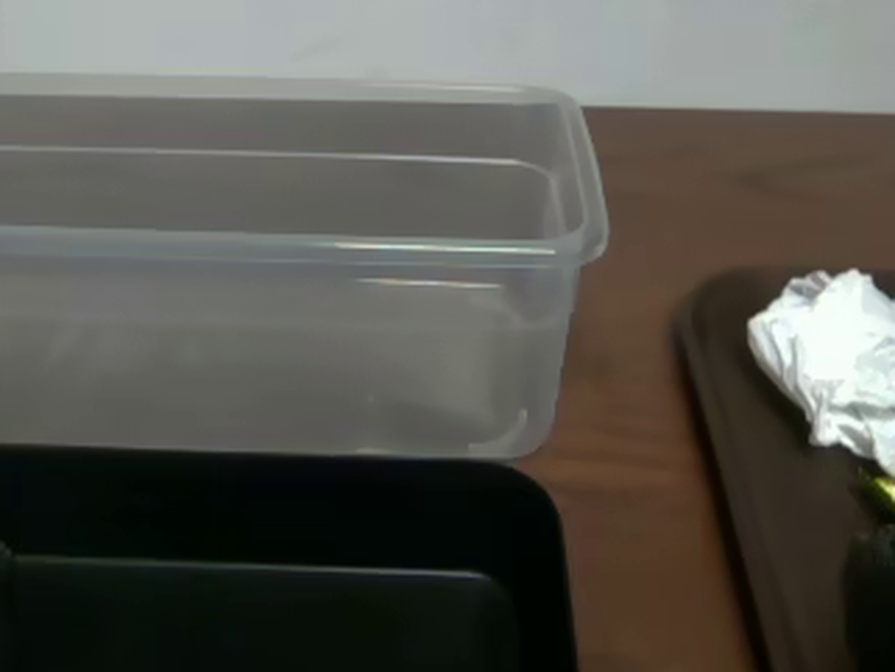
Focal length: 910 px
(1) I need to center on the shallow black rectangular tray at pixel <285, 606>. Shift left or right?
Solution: Left.
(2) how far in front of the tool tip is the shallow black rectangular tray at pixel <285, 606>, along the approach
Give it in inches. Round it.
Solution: 5in in the pointing direction.
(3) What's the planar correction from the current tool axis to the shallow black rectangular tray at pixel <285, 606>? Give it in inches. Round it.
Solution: Move 2in left and 6in down.
